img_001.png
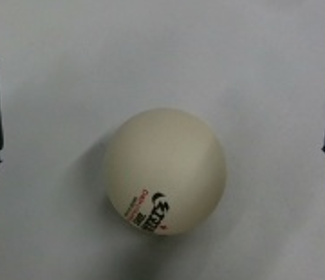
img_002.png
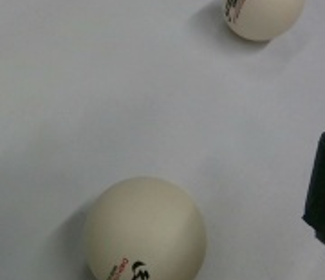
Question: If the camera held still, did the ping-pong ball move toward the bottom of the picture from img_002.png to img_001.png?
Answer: no

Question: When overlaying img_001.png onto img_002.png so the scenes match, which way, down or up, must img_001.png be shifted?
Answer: down

